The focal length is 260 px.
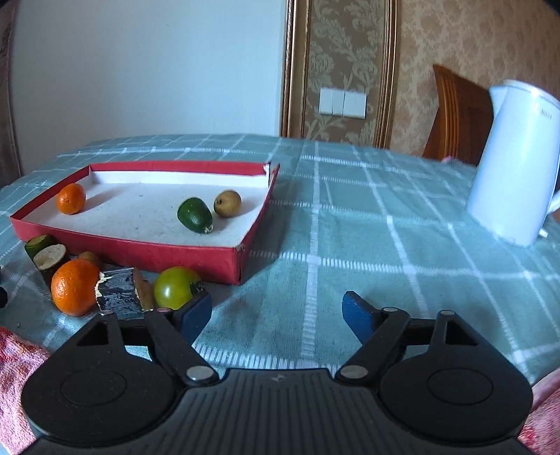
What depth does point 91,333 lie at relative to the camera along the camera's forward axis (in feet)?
0.224

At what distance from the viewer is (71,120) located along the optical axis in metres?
0.744

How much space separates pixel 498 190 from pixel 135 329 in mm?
429

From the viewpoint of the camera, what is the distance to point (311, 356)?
0.146m

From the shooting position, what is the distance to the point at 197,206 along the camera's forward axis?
0.243 m

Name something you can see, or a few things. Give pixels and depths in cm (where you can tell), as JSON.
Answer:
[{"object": "small brown fruit", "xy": [227, 203], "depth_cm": 26.6}, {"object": "wooden headboard", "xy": [458, 112], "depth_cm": 79.8}, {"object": "red box", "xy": [147, 254], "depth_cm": 18.4}, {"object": "dark green avocado", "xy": [194, 214], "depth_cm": 24.0}, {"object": "teal checked cloth", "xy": [350, 217], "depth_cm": 29.7}, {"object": "white kettle", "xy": [514, 161]}]

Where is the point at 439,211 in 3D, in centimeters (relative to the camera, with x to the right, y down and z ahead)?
(23.8, -3.2, 33.1)

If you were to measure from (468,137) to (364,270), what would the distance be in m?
1.064

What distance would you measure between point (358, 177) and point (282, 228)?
21.4 centimetres

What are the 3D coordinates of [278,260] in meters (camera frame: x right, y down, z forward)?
(0.000, 0.023, 0.224)

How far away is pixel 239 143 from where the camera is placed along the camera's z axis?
0.566 m

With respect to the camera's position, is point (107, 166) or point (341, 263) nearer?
point (341, 263)

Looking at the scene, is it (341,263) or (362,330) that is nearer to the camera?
(362,330)

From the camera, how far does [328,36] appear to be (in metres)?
0.675

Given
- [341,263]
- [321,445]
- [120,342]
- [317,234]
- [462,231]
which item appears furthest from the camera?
[462,231]

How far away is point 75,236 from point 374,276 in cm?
26.5

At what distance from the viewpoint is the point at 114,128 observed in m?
0.812

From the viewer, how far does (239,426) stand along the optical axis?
0.039 m
